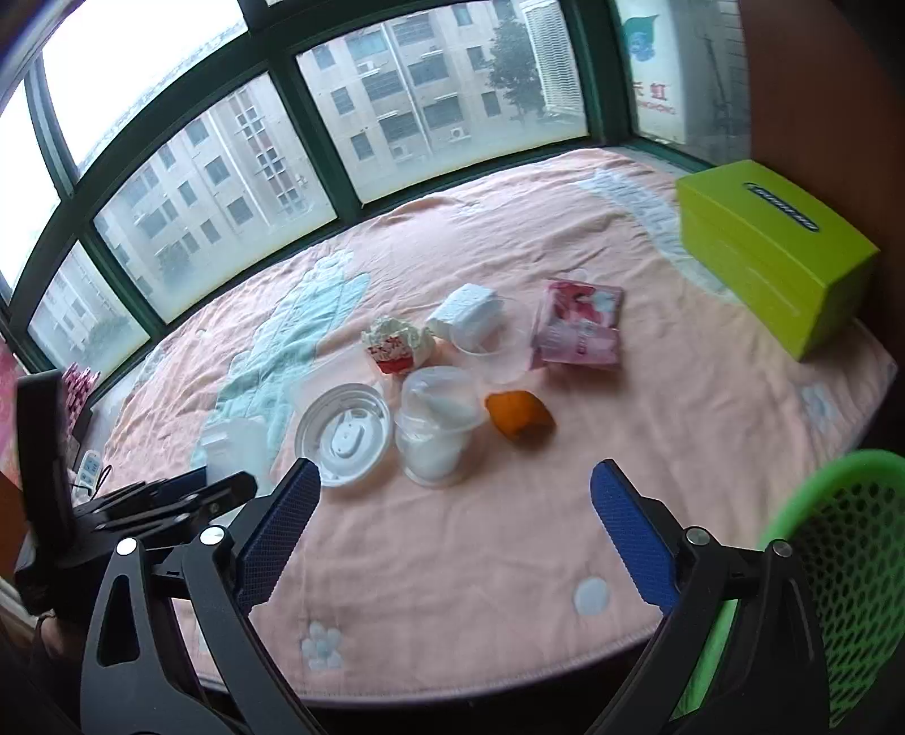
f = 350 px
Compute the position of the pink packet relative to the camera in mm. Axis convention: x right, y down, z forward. (99, -30, 268)
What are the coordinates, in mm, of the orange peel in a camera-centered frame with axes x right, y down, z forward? (43, 33, 235)
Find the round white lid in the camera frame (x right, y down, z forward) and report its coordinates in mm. (-94, 58, 286)
